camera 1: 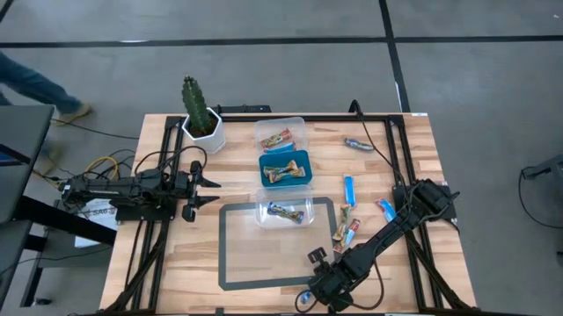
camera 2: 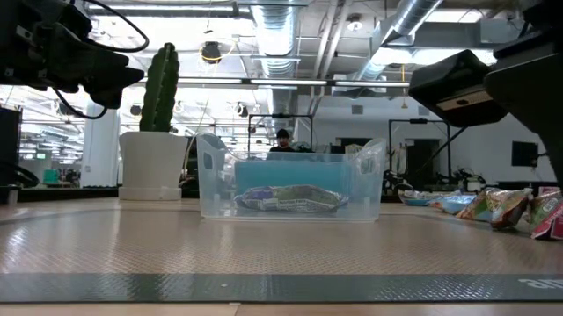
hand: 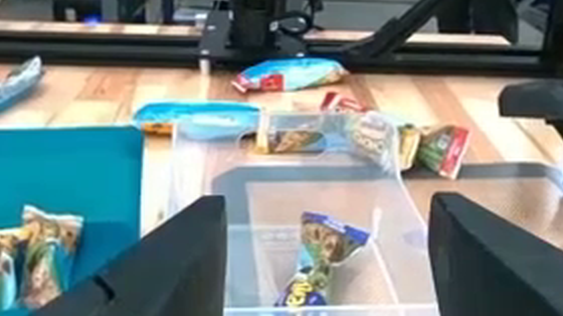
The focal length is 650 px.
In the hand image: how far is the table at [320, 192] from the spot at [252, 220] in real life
Roughly 6.6 centimetres.
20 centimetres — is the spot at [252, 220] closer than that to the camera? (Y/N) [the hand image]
N
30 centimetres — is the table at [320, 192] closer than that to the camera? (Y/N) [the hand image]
N
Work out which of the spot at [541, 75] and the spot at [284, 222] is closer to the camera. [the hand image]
Looks like the spot at [284, 222].
